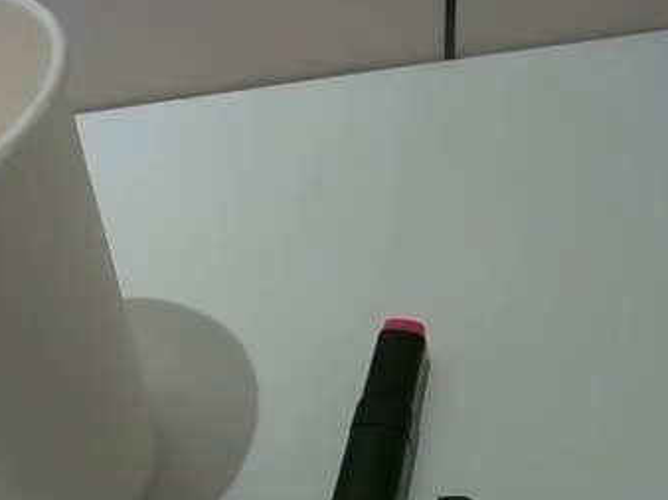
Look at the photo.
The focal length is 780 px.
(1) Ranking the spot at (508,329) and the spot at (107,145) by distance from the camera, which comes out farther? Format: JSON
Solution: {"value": "spot at (107,145)"}
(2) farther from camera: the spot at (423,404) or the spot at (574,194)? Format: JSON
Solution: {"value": "spot at (574,194)"}
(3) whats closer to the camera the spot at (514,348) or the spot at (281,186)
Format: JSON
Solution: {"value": "spot at (514,348)"}
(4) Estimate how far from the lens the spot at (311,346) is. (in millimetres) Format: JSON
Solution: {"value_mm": 231}
